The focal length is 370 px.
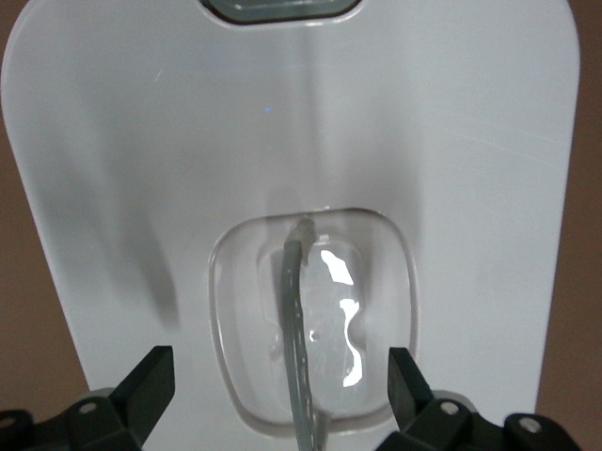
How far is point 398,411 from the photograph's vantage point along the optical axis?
0.436 ft

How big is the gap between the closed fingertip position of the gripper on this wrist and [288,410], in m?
0.065

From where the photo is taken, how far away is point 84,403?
106mm

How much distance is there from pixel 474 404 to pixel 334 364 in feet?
0.286

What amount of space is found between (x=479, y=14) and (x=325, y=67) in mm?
66

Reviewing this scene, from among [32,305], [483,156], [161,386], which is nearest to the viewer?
[161,386]

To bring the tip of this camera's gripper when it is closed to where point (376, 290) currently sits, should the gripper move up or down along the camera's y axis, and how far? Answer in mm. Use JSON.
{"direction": "up", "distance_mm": 31}

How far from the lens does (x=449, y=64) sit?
154mm

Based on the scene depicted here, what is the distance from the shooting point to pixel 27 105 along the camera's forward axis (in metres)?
0.156

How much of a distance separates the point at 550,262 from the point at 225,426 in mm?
200

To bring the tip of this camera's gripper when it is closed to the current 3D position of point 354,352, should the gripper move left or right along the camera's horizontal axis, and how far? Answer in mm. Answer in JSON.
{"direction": "right", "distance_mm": 38}

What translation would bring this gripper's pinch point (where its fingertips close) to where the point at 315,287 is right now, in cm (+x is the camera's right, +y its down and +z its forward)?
(1.6, -3.2, 2.2)

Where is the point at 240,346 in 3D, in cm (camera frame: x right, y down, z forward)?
(-3.4, 6.3, 19.7)

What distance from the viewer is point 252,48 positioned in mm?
151

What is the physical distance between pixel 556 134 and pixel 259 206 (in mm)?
140

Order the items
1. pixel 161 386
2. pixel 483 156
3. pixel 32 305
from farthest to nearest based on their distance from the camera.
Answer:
pixel 32 305 > pixel 483 156 > pixel 161 386

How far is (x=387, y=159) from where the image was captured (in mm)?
167

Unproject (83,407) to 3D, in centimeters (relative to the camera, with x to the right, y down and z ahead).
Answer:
(-6.4, 5.1, 10.4)

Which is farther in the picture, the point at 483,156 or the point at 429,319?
the point at 429,319

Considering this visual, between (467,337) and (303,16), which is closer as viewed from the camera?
(303,16)

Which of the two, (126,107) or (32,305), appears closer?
(126,107)

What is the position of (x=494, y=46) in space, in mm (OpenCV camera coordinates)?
(80, -77, 152)

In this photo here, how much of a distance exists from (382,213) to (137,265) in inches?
4.87

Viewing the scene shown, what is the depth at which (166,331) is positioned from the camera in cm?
19.2

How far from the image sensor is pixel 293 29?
149 mm

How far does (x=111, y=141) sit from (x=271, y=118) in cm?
7.2

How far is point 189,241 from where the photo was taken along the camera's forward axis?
0.178 m
